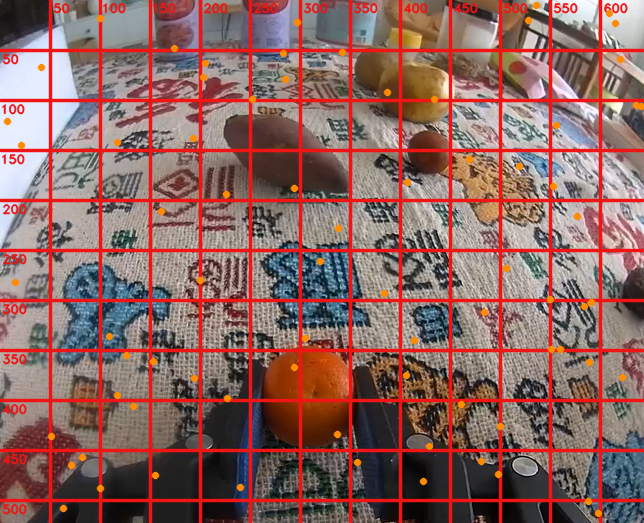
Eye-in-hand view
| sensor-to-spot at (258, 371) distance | 10.9 centimeters |
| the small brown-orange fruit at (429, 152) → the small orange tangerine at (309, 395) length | 18.2 centimeters |
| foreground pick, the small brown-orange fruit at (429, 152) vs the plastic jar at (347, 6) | the small brown-orange fruit |
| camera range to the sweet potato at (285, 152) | 17.8 centimeters |
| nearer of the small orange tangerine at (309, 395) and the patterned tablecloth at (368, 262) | the small orange tangerine |
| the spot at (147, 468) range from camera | 6.6 centimeters |
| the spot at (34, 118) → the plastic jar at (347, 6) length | 36.4 centimeters |
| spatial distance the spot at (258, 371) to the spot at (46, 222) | 17.0 centimeters |
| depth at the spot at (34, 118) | 18.5 centimeters |
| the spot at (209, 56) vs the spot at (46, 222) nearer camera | the spot at (46, 222) |
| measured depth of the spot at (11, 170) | 16.0 centimeters |
